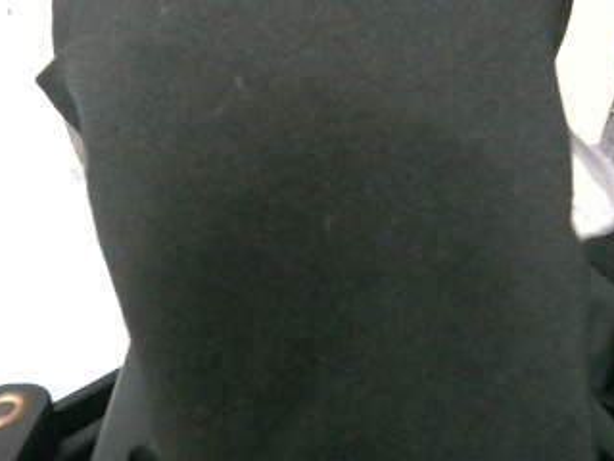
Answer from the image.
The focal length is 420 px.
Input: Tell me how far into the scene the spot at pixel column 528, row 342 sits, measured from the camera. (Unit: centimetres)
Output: 5.7 cm.
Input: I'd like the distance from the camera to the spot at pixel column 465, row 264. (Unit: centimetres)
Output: 5.7 cm.
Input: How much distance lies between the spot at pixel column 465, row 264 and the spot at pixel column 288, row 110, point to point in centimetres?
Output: 3.1 cm.
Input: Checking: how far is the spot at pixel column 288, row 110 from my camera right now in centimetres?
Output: 5.5 cm.
